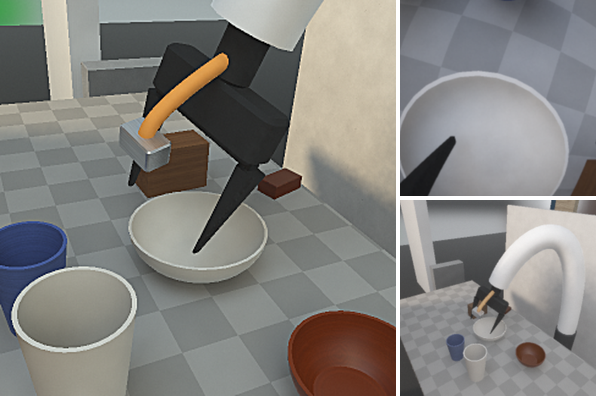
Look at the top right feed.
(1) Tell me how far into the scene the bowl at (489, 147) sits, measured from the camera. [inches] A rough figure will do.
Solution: Its depth is about 5in.
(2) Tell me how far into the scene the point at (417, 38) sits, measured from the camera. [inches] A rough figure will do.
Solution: Its depth is about 5in.
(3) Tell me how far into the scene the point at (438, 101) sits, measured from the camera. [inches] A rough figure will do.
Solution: Its depth is about 4in.
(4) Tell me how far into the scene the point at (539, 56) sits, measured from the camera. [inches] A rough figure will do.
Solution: Its depth is about 5in.
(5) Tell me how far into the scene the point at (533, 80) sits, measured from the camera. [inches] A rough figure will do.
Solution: Its depth is about 5in.
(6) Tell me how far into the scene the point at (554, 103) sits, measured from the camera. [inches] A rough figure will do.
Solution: Its depth is about 6in.
